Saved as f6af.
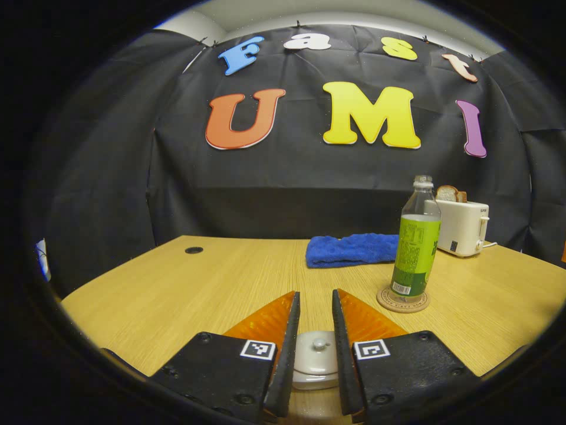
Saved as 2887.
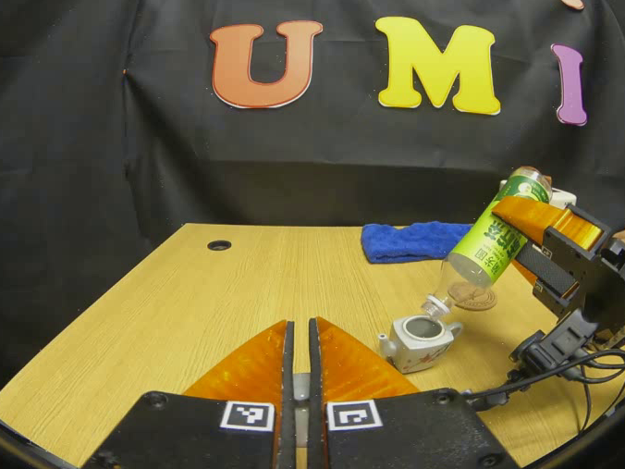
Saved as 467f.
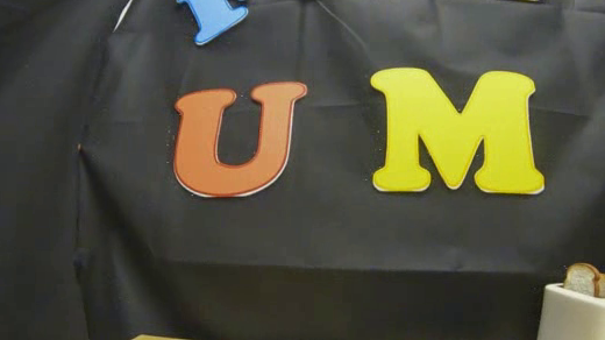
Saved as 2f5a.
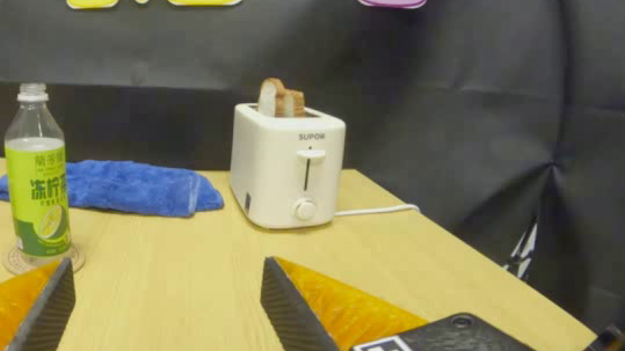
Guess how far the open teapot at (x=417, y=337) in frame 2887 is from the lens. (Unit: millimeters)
About 287 mm.

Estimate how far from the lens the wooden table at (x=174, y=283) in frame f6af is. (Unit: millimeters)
Estimated at 289 mm.

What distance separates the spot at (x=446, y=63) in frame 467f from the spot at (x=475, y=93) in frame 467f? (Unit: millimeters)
I get 100 mm.

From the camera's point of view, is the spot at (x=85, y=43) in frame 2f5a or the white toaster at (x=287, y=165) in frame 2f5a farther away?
Farther: the spot at (x=85, y=43) in frame 2f5a

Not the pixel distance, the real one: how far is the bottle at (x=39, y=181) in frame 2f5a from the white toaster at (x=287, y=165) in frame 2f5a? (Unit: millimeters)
They're about 286 mm apart.

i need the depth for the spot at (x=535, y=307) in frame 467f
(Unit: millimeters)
Maybe 582 mm.

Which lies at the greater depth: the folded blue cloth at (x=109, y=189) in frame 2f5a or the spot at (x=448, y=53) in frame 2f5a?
It's the spot at (x=448, y=53) in frame 2f5a.

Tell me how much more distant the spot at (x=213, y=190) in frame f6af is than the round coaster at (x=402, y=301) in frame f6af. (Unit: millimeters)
419 mm.

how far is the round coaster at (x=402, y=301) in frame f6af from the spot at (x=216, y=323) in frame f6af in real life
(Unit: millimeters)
263 mm

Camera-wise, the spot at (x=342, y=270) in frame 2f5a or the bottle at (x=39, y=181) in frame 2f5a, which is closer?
Going with the bottle at (x=39, y=181) in frame 2f5a.

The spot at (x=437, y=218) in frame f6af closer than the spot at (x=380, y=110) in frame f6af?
Yes.

